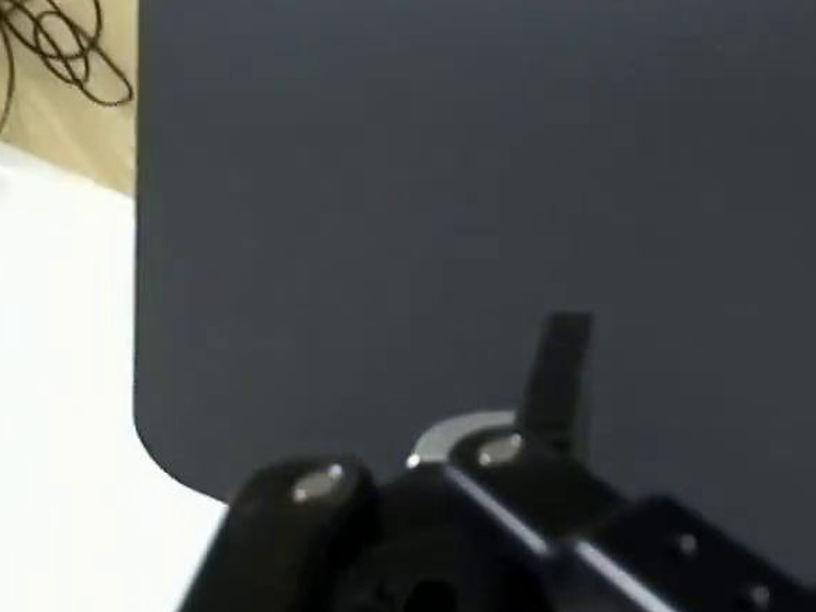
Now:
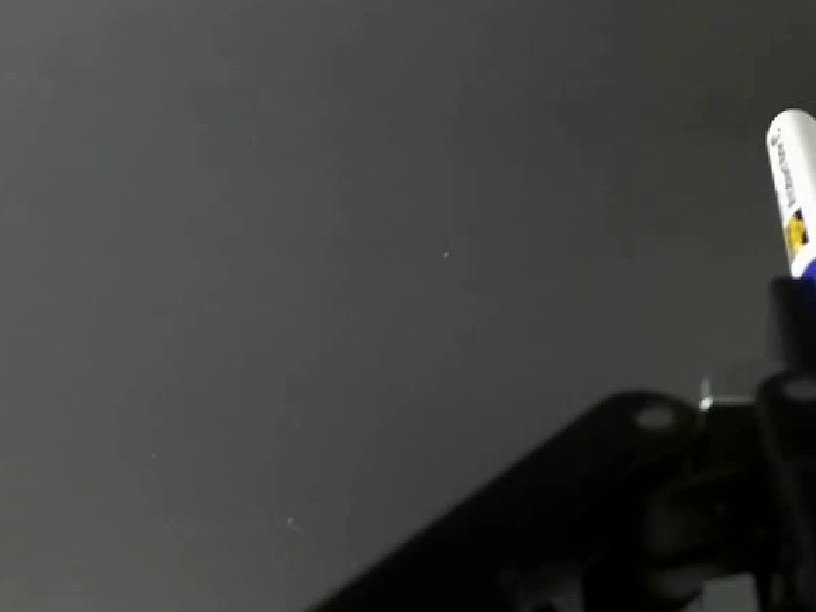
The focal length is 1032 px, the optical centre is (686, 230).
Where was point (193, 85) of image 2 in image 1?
[640, 134]
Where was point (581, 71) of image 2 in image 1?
out of view
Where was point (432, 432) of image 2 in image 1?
[651, 374]
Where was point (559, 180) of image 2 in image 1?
[811, 256]
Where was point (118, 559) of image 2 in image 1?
[389, 388]
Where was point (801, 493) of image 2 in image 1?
on the gripper
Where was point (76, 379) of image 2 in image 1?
[450, 265]
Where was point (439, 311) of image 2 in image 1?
[700, 303]
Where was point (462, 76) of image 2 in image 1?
[789, 184]
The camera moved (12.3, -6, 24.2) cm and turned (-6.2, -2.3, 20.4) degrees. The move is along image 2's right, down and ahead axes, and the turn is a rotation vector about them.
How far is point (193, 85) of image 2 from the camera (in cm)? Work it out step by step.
Match in image 1: (640, 134)
Lens distortion: small
Corrected for the turn = (640, 134) rotated by (6.2, 2.3, -20.4) degrees = (629, 38)
Disparity in x = 629 - 193 = 436 px
Pixels from centre = 629 - 686 = -57 px
Depth = (focal length · move right - pixels from centre · move ahead) / disparity = (1032 · 12.3 - (-57) · 24.2) / 436 = (12693.6 - (-1379.4)) / 436 = 14073 / 436 = 32.3 cm
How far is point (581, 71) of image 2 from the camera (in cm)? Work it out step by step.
Match in image 1: out of view, so can't triangulate
Depth by eye ≈ 30.5 cm
